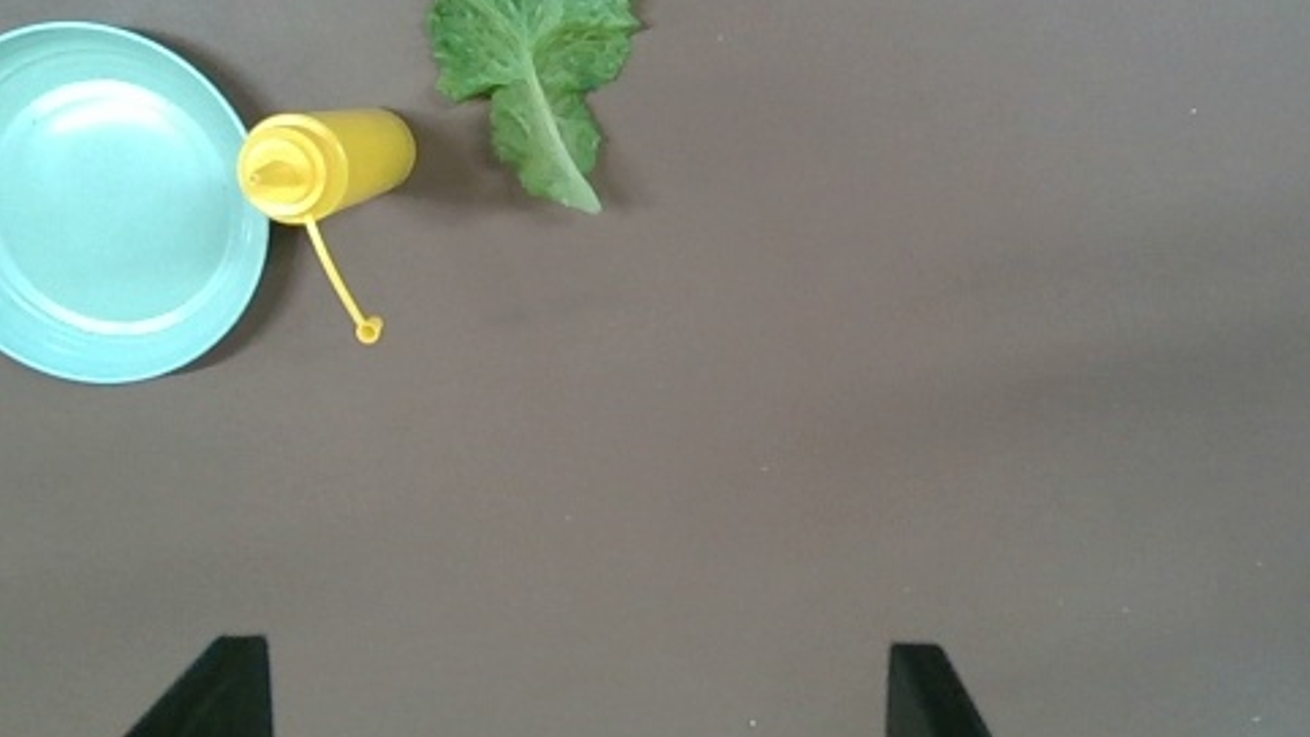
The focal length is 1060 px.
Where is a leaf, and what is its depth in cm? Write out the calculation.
Pixel: (534, 23)
Edge pixels: (436, 53), (629, 53)
Apparent span = 629 - 436 = 193 px
True span ≈ 10.5 cm
Depth = focal length · true span / apparent span = 1060 · 10.5 / 193 = 57.7 cm
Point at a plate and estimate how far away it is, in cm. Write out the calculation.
Pixel: (88, 232)
Edge pixels: (39, 24), (128, 380)
Apparent span = √((128 - 39)² + (380 - 24)²) = 367 px
True span ≈ 19.8 cm
Depth = focal length · true span / apparent span = 1060 · 19.8 / 367 = 57.2 cm
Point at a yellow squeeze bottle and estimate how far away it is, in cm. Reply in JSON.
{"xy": [311, 164], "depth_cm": 44.1}
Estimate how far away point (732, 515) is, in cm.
63.1
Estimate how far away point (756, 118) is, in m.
0.584
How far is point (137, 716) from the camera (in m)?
0.659
